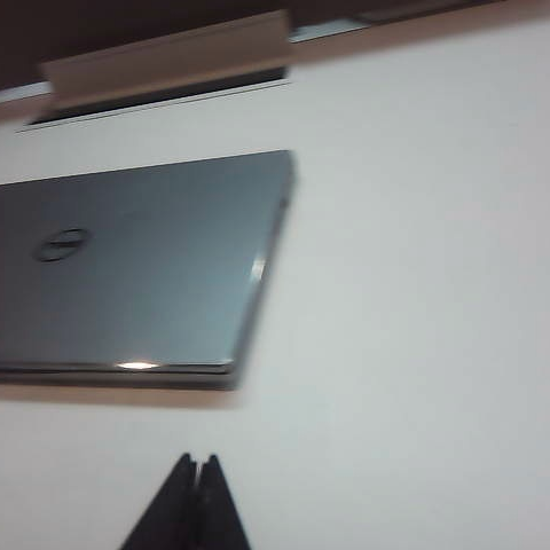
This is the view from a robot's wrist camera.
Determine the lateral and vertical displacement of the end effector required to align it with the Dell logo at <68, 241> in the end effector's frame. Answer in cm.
left 13.4 cm and down 10.4 cm
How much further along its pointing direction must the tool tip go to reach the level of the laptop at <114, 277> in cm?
22.4 cm
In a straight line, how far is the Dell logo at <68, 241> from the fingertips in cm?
33.1 cm
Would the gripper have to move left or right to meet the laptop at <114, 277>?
left
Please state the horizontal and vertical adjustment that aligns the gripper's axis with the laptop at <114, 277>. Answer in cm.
left 8.4 cm and down 9.8 cm
